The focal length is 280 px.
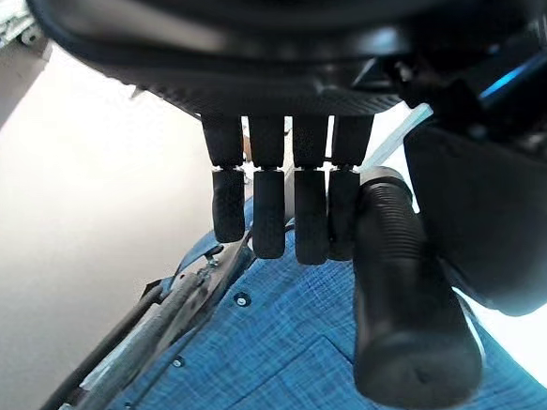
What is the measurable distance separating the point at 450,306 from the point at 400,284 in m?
0.01

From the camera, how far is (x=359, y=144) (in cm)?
10.1

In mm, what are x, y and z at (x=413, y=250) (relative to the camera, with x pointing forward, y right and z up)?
(76, 39, -13)

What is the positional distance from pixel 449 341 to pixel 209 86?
78mm

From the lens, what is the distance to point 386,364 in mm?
62

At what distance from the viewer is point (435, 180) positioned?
0.209ft

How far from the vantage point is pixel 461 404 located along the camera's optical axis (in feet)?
0.20

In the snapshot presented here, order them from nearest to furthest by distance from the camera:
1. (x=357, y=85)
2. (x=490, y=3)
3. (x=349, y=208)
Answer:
(x=490, y=3) < (x=357, y=85) < (x=349, y=208)

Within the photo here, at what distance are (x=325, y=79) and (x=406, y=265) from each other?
0.167 feet

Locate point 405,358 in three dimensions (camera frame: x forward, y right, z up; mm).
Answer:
(60, 30, -34)

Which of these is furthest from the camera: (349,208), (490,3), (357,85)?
(349,208)

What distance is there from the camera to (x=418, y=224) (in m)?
0.09

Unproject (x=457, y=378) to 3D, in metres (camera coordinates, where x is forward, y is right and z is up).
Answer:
(0.058, 0.041, -0.038)

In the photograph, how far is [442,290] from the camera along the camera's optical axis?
66mm

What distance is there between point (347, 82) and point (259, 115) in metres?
0.03

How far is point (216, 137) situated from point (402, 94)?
2.56 inches

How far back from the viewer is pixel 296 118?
9.2 cm

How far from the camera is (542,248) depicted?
5.1cm

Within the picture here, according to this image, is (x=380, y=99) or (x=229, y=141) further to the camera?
(x=229, y=141)

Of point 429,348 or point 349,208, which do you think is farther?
point 349,208

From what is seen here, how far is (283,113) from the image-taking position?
0.266 feet
